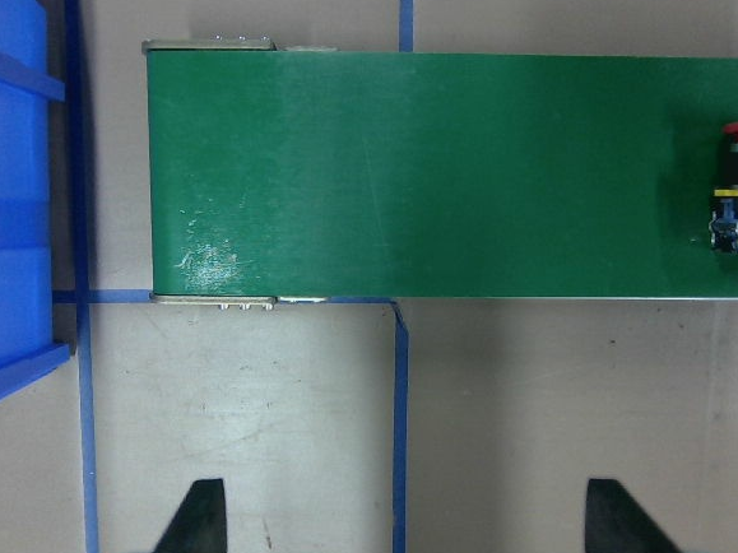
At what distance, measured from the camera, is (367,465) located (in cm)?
45.8

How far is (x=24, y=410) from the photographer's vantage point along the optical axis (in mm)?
449

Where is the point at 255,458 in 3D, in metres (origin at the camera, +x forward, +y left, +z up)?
(0.456, 0.088, -0.140)

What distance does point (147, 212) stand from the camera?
43.6 cm

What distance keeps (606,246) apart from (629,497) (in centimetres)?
26.4

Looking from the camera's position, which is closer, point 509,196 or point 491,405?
point 509,196

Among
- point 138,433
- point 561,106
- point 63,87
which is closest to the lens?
point 561,106

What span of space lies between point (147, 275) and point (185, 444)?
0.133 m

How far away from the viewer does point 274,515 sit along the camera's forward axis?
460 mm

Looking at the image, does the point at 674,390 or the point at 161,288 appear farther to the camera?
the point at 674,390

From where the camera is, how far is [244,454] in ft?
1.494

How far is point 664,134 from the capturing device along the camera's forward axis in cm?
36.8

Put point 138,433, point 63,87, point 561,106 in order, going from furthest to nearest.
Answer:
1. point 138,433
2. point 63,87
3. point 561,106

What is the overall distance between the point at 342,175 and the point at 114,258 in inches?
7.61

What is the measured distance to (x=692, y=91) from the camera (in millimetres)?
365

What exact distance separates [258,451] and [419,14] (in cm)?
34.7

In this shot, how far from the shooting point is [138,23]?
422 millimetres

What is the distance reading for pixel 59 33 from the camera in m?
0.422

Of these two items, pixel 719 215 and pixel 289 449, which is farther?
pixel 289 449

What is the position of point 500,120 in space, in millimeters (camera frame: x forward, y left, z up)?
(366, -81, 96)

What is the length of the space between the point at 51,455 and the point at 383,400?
10.19 inches

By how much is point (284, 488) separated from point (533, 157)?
0.306 meters

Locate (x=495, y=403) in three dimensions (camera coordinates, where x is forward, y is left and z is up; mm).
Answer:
(455, -97, -98)
